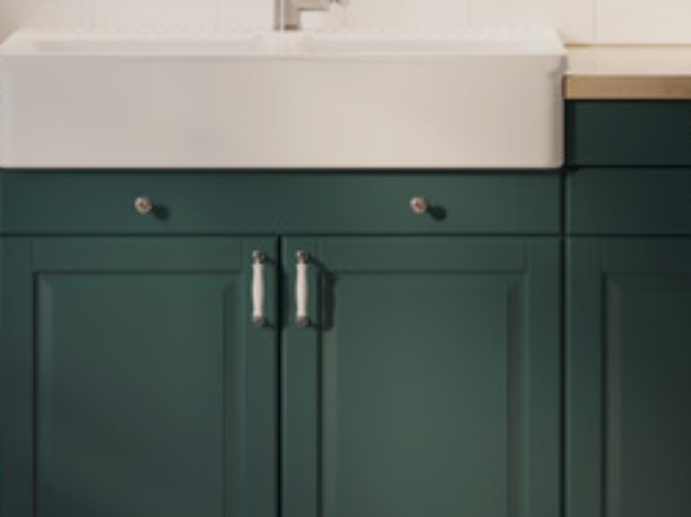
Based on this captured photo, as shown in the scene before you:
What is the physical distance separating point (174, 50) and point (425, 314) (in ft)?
1.96

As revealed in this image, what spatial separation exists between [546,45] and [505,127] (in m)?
0.37

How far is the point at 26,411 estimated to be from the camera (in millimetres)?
4046

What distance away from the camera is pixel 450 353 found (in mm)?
4017

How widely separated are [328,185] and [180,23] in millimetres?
695

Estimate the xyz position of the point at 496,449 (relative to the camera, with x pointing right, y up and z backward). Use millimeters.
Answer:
(216, -273, -4034)

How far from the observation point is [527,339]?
401 centimetres

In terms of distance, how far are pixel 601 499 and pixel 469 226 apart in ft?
1.43

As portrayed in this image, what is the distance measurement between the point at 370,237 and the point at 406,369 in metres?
0.20

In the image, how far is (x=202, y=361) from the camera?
4024 mm

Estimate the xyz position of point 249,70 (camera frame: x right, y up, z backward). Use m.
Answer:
(-0.13, 0.26, -3.92)

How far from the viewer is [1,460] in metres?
4.05

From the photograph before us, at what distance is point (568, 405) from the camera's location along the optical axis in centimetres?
402

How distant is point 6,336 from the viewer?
4.03 metres

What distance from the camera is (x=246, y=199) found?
3981mm

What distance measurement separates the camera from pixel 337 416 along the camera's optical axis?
4.03 m

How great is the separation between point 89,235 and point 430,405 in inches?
21.3

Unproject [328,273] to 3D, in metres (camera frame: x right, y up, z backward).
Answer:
(-0.02, -0.02, -4.01)
